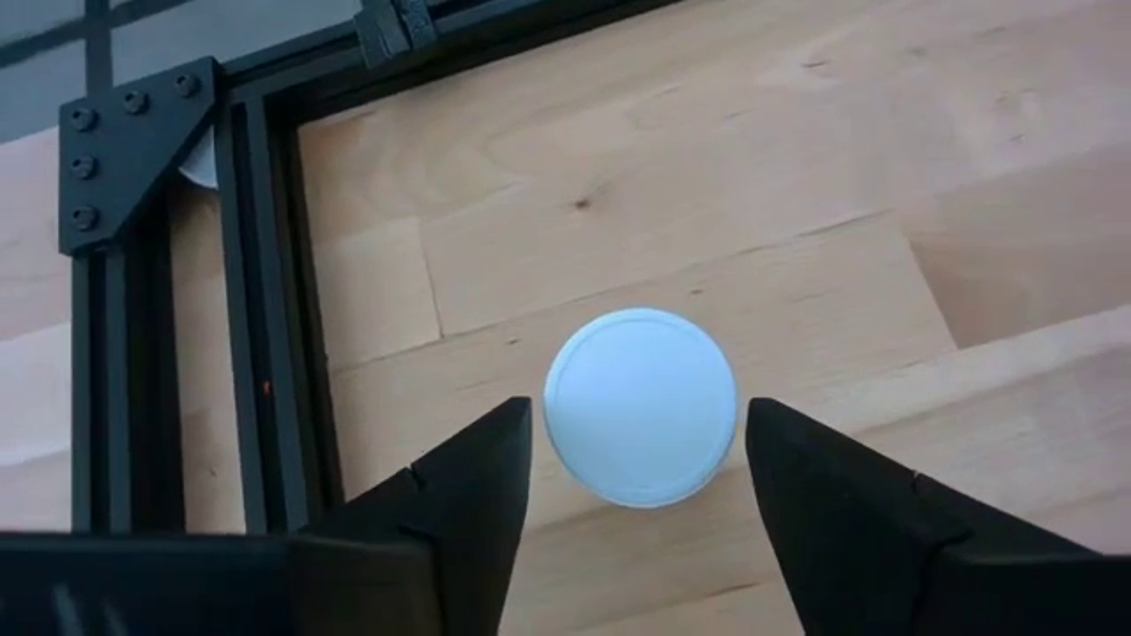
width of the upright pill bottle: 35 mm
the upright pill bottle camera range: 104 mm
